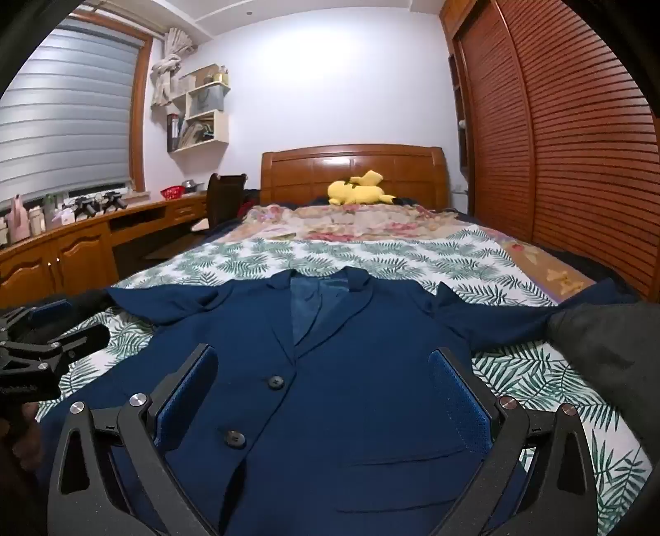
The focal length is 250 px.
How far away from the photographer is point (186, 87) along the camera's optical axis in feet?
5.383

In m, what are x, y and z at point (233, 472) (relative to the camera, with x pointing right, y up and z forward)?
(-0.066, -0.148, 0.138)

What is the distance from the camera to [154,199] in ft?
5.680

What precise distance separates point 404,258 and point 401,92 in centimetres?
173.0

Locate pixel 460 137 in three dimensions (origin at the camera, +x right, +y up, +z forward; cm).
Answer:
(111.0, 109.9, 161.4)

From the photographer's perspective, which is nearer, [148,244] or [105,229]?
[105,229]

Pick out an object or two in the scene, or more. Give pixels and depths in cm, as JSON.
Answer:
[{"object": "bed", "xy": [371, 256], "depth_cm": 75.2}, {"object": "navy blazer", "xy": [351, 371], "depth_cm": 28.3}]

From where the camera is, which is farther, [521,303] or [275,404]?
[521,303]

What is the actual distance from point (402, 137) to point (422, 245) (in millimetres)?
1370

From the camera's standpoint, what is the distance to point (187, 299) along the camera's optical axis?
436 mm

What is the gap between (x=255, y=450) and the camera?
0.551 feet

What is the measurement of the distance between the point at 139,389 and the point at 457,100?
2392 millimetres

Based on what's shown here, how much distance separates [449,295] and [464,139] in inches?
72.09

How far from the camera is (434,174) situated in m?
1.712

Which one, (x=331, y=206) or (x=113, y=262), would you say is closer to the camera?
(x=113, y=262)

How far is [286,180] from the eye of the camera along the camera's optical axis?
1.898m

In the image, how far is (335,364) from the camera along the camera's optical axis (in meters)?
0.301

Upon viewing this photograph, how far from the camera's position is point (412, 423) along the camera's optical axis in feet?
0.625
